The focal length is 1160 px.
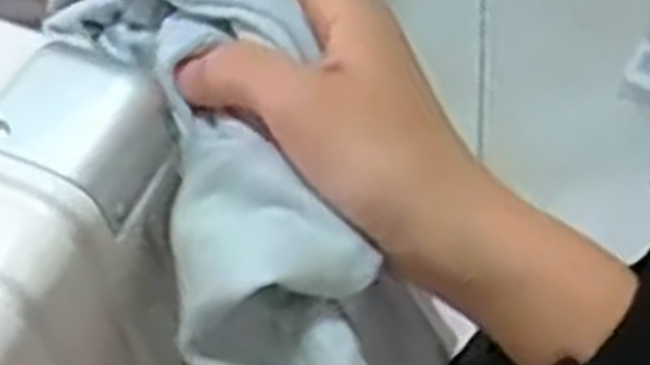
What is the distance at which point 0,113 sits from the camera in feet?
1.149

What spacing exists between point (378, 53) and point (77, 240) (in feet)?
0.360

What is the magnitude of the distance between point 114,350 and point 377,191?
4.19 inches

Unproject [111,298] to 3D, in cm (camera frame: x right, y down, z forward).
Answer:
(-6.7, 3.7, 37.1)

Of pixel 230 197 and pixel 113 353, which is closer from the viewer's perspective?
pixel 230 197

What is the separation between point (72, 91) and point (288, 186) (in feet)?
0.232

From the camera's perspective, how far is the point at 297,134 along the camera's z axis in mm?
351

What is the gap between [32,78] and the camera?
1.174 ft

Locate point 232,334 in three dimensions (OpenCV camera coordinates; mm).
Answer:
(-29, 48, 370)

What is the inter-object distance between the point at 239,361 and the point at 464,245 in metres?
0.081

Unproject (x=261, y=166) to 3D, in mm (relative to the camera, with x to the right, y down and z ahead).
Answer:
(-19, -5, 354)

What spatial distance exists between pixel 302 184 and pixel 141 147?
51mm

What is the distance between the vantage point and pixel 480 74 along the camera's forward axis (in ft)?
4.113

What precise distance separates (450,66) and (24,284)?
973 mm

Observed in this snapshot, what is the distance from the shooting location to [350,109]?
0.348 metres

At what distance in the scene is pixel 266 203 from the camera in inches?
13.81

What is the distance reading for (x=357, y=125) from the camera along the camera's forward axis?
1.133 feet

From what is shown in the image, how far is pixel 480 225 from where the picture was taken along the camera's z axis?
349mm

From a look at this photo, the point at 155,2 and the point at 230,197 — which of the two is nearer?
the point at 230,197

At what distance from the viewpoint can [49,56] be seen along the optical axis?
14.31 inches
